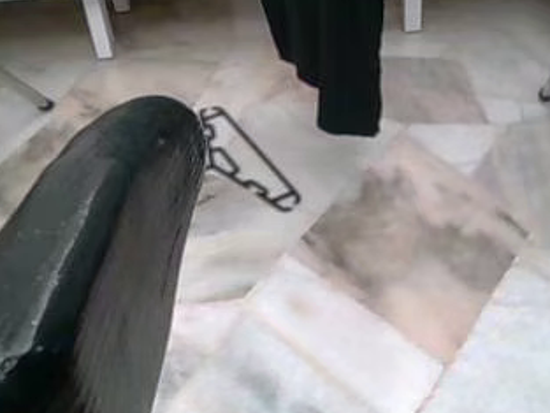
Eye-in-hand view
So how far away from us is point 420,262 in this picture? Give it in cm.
105.8 cm

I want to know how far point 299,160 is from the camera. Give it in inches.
49.5 in

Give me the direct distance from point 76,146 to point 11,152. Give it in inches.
53.0 in

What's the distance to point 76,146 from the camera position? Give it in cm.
9.2 cm

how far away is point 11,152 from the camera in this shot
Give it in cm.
134.9 cm

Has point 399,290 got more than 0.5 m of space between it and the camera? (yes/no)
yes

